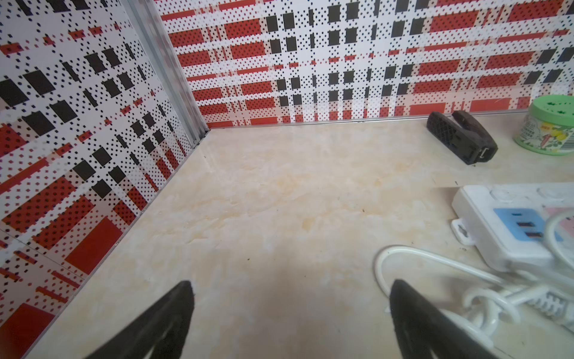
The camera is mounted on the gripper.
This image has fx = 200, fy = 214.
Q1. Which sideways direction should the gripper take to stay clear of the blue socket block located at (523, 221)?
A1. left

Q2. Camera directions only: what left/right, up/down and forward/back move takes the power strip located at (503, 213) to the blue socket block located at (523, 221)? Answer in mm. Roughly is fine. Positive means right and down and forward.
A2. [+11, +5, -8]

